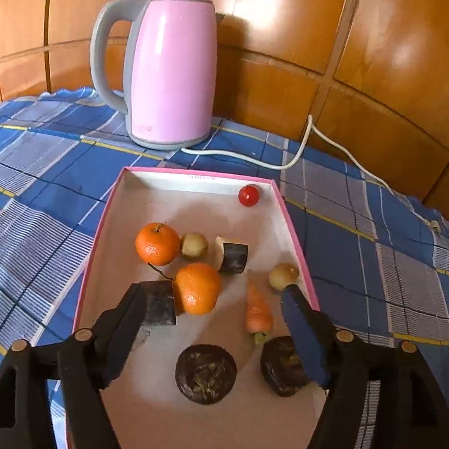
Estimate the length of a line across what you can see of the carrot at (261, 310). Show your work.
Real span: about 1.9 cm
Edges: (246, 310), (270, 311)
Apparent span = sqrt((270 - 246)^2 + (311 - 310)^2) = 24 px
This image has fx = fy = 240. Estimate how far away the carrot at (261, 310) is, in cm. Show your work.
Depth = focal length * real span / apparent span = 240 * 1.9 / 24 = 19.0 cm
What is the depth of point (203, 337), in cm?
17.6
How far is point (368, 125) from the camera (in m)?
0.397
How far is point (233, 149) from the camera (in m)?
0.386
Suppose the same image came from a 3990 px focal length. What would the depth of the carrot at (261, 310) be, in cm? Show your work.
Depth = focal length * real span / apparent span = 3990 * 1.9 / 24 = 315.9 cm
